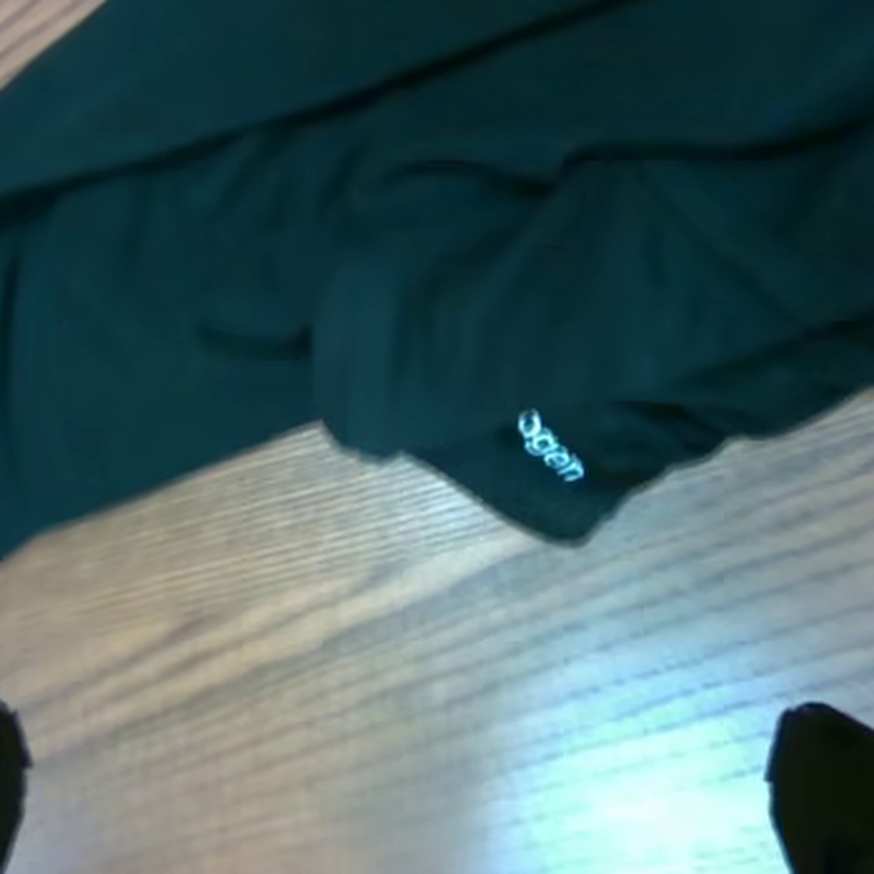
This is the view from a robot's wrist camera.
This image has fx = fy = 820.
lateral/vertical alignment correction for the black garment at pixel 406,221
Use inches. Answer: right by 0.1 inches; up by 1.3 inches
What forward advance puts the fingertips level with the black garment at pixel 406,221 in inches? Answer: 6.7 inches
